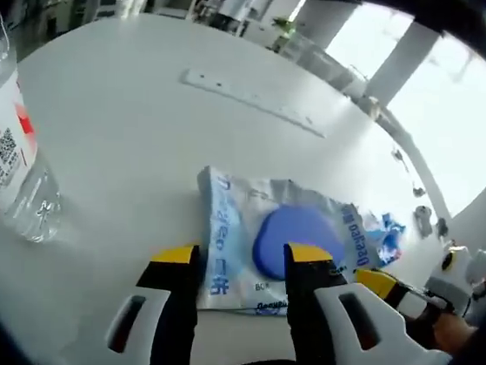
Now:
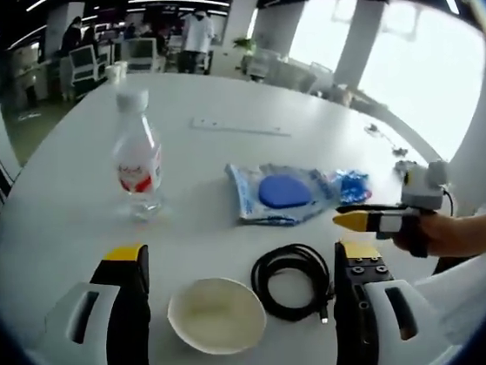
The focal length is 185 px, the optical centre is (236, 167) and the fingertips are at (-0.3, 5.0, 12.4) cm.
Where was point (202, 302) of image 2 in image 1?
out of view
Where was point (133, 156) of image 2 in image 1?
out of view
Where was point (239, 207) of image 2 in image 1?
[203, 279]
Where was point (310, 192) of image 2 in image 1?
[340, 248]
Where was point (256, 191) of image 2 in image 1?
[251, 237]
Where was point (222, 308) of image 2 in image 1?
out of view
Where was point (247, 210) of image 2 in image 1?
[217, 287]
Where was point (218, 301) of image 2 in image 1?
out of view
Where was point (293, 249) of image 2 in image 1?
out of view
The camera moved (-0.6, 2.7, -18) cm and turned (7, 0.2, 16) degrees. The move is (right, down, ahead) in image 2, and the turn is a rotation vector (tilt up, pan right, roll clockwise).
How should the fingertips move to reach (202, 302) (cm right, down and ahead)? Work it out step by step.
In image 1: out of view, so can't triangulate
Depth by eye ≈ 13.2 cm
Right of the camera ≈ -3.1 cm
Down from the camera ≈ 12.1 cm
Offset = (right, down, depth) - fingertips = (-3.1, 12.1, 13.2) - (-0.3, 5.0, 12.4) = (-2.8, 7.1, 0.8) cm
If I closed now, would that point be between the fingertips? no
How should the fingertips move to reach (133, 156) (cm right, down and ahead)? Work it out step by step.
In image 1: out of view, so can't triangulate
Depth by eye ≈ 16.5 cm
Right of the camera ≈ -10.3 cm
Down from the camera ≈ -1.1 cm
Offset = (right, down, depth) - fingertips = (-10.3, -1.1, 16.5) - (-0.3, 5.0, 12.4) = (-10.0, -6.1, 4.1) cm
If I closed now, would that point be between the fingertips? no
